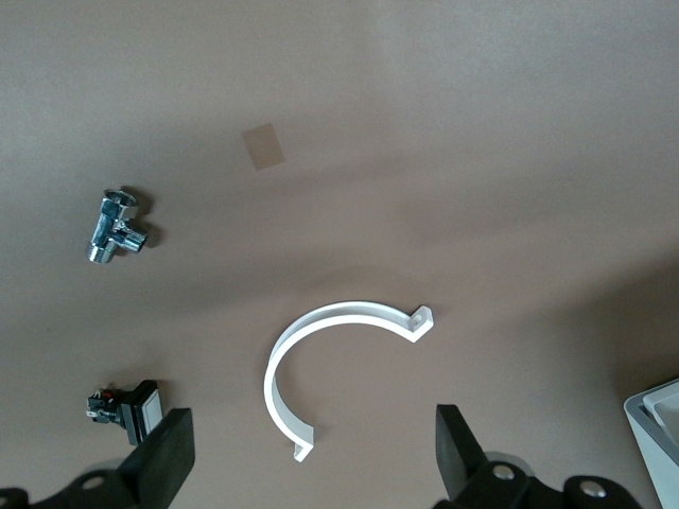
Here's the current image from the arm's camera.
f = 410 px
Prompt: How far is the point at [299, 16] from where the picture was taken?
Response: 27.5cm.

Prompt: How far does the camera sit from the chrome fitting?
Response: 31.1cm.

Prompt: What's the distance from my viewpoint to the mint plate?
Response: Mint plate not found.

